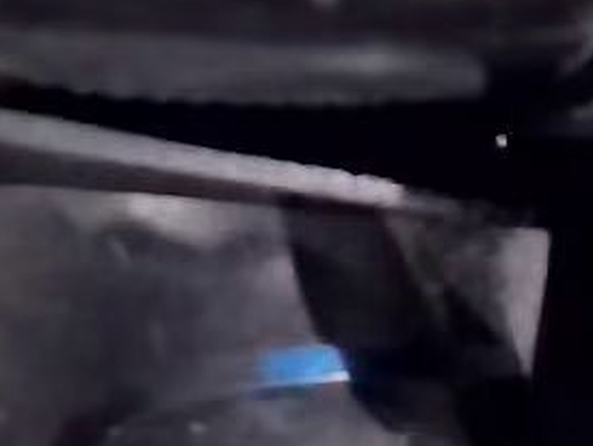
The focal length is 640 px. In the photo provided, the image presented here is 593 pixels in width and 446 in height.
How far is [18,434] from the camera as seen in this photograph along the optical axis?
3.51 inches

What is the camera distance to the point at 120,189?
70 millimetres

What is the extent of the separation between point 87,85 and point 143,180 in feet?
0.039

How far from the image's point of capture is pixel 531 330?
7.2 cm

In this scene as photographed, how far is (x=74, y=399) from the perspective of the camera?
0.297ft

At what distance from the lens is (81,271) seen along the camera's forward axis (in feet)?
0.252

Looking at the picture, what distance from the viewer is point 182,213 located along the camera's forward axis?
0.073 meters

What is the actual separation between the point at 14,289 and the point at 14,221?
0.039 ft

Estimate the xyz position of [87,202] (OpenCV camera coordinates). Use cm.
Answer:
(-2.1, -0.2, 7.2)

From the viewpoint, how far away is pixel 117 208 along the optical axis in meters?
0.073

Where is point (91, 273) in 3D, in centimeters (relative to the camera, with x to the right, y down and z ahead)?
(-2.2, 0.6, 7.7)

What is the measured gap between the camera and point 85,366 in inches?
3.42

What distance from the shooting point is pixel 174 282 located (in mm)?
77

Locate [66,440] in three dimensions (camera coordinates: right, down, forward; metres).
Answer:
(-0.030, 0.029, 0.091)

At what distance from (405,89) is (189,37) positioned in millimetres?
18
